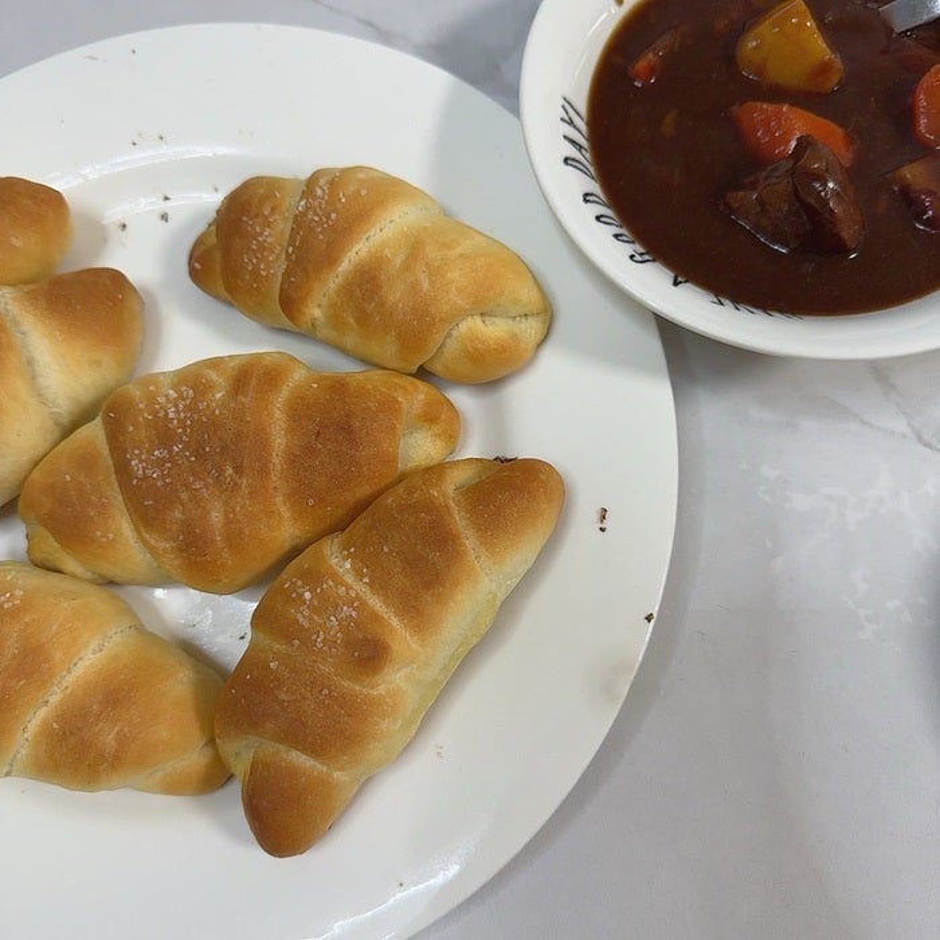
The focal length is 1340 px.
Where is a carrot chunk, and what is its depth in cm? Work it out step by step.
Location: (786, 130)
Edge pixels: (732, 117), (850, 143)
Size in pixels = sqrt((850 - 732)**2 + (143 - 117)**2) = 121 px
Actual size ~ 3.3 cm
Distance = focal length * actual size / size in pixels = 1340 * 3.3 / 121 = 36.5 cm
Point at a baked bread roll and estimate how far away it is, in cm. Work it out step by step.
Location: (224, 469)
Edge pixels: (27, 525), (454, 408)
Size in pixels = sqrt((454 - 27)**2 + (525 - 408)**2) = 443 px
Actual size ~ 12.4 cm
Distance = focal length * actual size / size in pixels = 1340 * 12.4 / 443 = 37.5 cm
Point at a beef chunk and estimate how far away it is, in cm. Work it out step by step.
Location: (801, 203)
Edge pixels: (727, 194), (861, 211)
Size in pixels = sqrt((861 - 727)**2 + (211 - 194)**2) = 135 px
Actual size ~ 3.5 cm
Distance = focal length * actual size / size in pixels = 1340 * 3.5 / 135 = 34.7 cm
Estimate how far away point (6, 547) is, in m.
0.402
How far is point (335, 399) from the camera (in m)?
0.379
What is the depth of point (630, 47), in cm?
37.6
